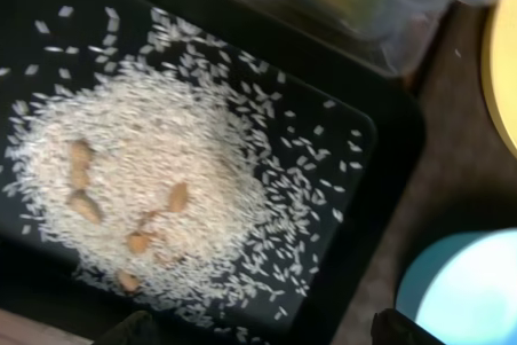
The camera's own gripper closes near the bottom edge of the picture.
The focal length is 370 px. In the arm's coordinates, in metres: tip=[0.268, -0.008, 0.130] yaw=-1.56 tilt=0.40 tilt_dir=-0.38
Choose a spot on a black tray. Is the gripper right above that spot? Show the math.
Black tray: pixel (9, 276)
Going straight down, the gripper lands at: (226, 233)
Error right in the picture ≈ -0.122 m
Error up in the picture ≈ -0.022 m
Picture right, in the arm's axes = (cos(yaw), sin(yaw)) = (cos(-1.56), sin(-1.56)) = (0.011, -1.000)
Picture up, in the arm's axes = (-sin(yaw), cos(yaw)) = (1.000, 0.011)
Move = error right * picture right + error up * picture up = -0.122 * (0.011, -1.000) + (-0.022) * (1.000, 0.011) = (-0.023, 0.122) m
Goal = tip + move = (0.268, -0.008) + (-0.023, 0.122) = (0.245, 0.114) m
Length of the move = sqrt((-0.023)^2 + 0.122^2) = 0.124 m
Lined up (within 0.02 m)? 0.124 >= 0.02, so no
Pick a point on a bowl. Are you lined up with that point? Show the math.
Bowl: pixel (500, 291)
Going straight down, the gripper lands at: (226, 233)
Error right in the picture ≈ 0.190 m
Error up in the picture ≈ -0.044 m
Picture right, in the arm's axes = (cos(yaw), sin(yaw)) = (cos(-1.56), sin(-1.56)) = (0.011, -1.000)
Picture up, in the arm's axes = (-sin(yaw), cos(yaw)) = (1.000, 0.011)
Move = error right * picture right + error up * picture up = 0.190 * (0.011, -1.000) + (-0.044) * (1.000, 0.011) = (-0.042, -0.190) m
Goal = tip + move = (0.268, -0.008) + (-0.042, -0.190) = (0.226, -0.198) m
Length of the move = sqrt((-0.042)^2 + (-0.190)^2) = 0.195 m
Lined up (within 0.02 m)? 0.195 >= 0.02, so no
